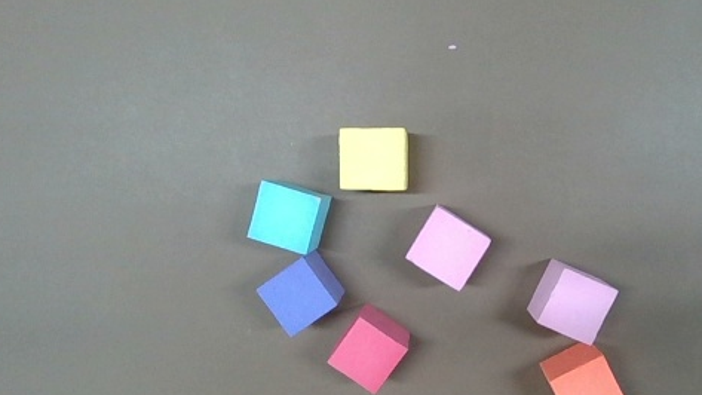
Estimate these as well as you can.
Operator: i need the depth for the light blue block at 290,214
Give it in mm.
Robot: The camera is 565mm from the light blue block at 290,214.
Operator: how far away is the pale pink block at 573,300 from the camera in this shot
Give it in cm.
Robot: The pale pink block at 573,300 sits about 56.8cm away.
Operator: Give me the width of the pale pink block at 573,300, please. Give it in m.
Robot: About 0.071m across.
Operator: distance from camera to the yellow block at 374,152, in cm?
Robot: Somewhere near 55.4cm.
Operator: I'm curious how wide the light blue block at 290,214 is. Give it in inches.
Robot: About 2.6in, judging by the image.
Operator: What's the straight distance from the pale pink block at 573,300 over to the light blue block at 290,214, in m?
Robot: About 0.292m, straight-line.
